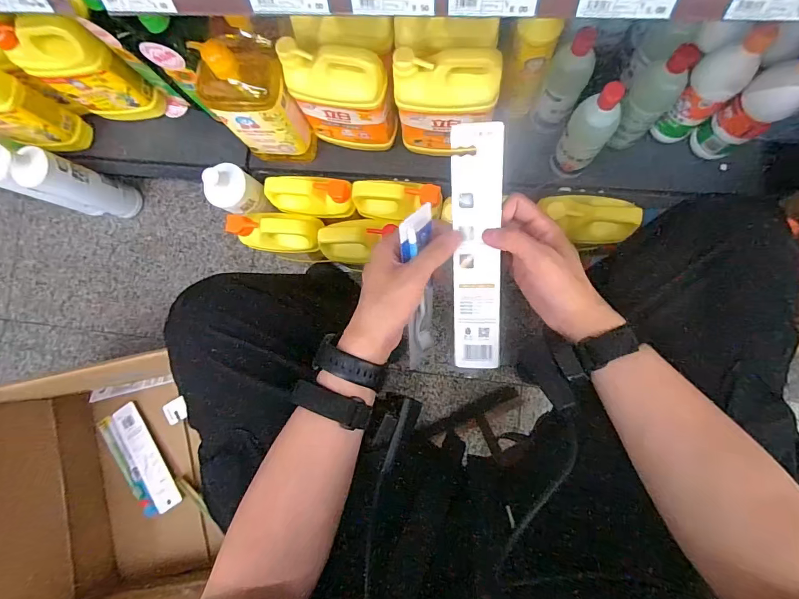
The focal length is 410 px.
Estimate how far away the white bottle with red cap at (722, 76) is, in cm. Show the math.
Endpoints: (651, 134), (778, 26)
Physical size ≈ 24.5 cm
Apparent size = √((778 − 651)² + (134 − 26)²) = 167 px
Distance = focal length × physical size ÷ apparent size = 410 × 24.5 ÷ 167 = 60.1 cm
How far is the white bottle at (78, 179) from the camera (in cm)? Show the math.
Endpoints: (0, 161), (142, 206)
Physical size ≈ 28.9 cm
Apparent size = √((142 − 0)² + (206 − 161)²) = 149 px
Distance = focal length × physical size ÷ apparent size = 410 × 28.9 ÷ 149 = 79.5 cm
